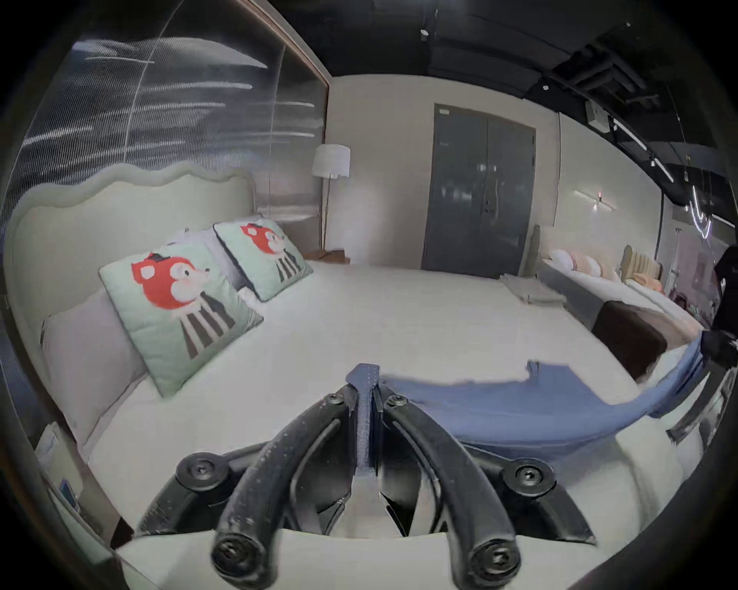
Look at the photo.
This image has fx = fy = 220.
depth of the surface at [431, 247]
Measure in m. Answer in a sentence. -> I'd say 2.74 m.
depth of the surface at [537, 418]
Measure in m. Answer in a sentence. -> I'd say 0.35 m.
depth of the surface at [490, 180]
Measure in m. Answer in a sentence. -> I'd say 2.27 m.
depth of the surface at [435, 210]
Measure in m. Answer in a sentence. -> I'd say 2.55 m.
